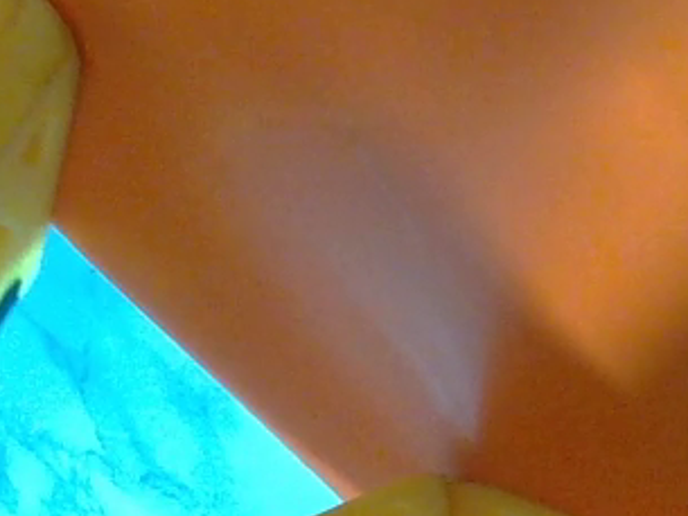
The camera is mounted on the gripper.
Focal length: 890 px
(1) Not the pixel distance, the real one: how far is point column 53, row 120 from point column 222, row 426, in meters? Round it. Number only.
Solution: 0.05
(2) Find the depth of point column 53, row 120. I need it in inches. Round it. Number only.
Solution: 4
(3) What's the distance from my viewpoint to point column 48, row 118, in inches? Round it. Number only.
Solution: 4
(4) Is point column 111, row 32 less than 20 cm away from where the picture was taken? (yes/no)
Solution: Yes
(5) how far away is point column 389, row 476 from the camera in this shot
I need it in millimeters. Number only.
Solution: 101
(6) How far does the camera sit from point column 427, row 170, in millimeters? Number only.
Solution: 71
